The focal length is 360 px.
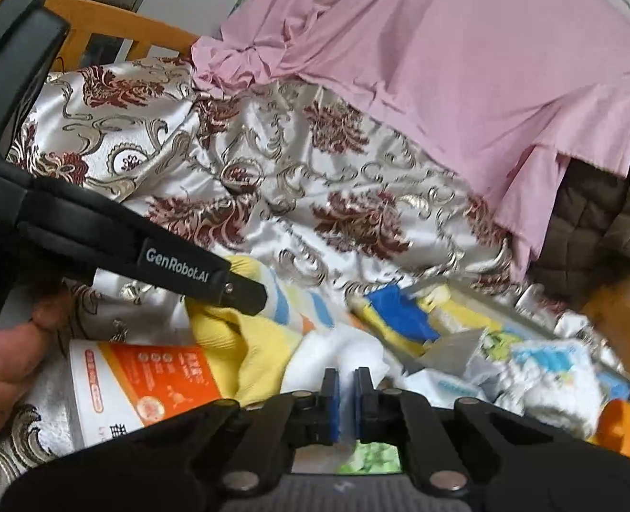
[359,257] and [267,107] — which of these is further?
[267,107]

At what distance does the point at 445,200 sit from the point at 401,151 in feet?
0.503

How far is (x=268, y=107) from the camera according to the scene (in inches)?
25.63

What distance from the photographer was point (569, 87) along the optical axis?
81.0 cm

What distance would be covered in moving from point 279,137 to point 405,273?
1.031 feet

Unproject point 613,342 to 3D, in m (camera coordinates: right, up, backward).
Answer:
(0.550, -0.145, -0.468)

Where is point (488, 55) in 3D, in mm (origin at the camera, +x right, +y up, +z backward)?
(508, 631, -862)

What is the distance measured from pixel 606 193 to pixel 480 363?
67.0 centimetres

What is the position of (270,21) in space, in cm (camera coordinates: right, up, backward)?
(-15.7, 75.7, -95.5)

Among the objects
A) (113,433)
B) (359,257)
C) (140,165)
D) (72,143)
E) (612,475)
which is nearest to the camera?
(612,475)

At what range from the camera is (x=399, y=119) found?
29.87 inches

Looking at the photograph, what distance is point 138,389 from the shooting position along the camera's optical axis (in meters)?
0.135

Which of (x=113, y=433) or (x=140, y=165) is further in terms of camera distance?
(x=140, y=165)

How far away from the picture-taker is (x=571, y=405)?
0.720ft

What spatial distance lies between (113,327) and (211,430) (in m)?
0.156

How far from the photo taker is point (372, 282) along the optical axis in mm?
472

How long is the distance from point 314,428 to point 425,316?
36.6cm

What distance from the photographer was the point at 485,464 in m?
0.057

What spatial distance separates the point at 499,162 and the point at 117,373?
3.347 ft

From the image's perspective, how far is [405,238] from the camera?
556mm

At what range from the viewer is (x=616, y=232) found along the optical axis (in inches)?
20.26

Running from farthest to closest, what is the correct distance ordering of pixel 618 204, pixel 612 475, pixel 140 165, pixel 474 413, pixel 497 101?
pixel 497 101, pixel 618 204, pixel 140 165, pixel 474 413, pixel 612 475
